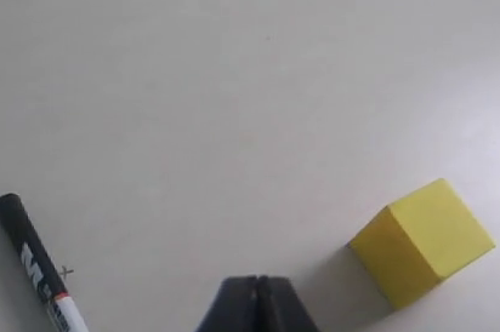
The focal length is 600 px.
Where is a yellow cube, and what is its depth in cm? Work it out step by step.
Pixel: (424, 238)
Endpoints: (370, 274), (467, 208)
Apparent size = √((467 − 370)² + (274 − 208)²) = 117 px
Physical size ≈ 8.1 cm
Depth = focal length × physical size / apparent size = 600 × 8.1 / 117 = 41.5 cm
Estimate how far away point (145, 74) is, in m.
0.48
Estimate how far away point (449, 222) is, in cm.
39.7
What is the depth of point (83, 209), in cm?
39.8
